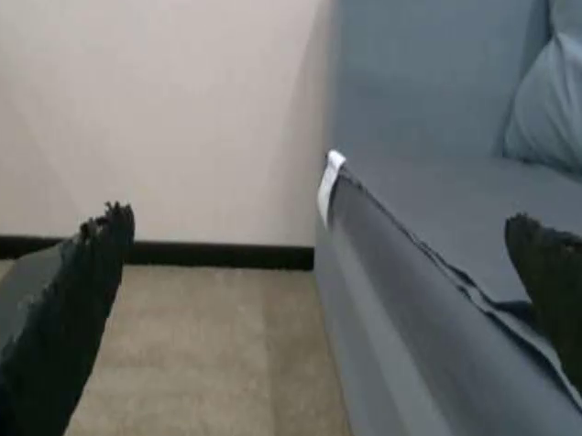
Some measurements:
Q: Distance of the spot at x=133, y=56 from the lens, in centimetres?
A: 103.3 centimetres.
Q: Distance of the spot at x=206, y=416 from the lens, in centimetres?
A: 73.2 centimetres.
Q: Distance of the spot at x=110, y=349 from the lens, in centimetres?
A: 85.1 centimetres.
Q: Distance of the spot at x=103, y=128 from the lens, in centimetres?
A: 106.1 centimetres.
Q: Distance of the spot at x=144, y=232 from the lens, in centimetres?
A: 112.9 centimetres.
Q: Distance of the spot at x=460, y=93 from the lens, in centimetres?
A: 93.9 centimetres.
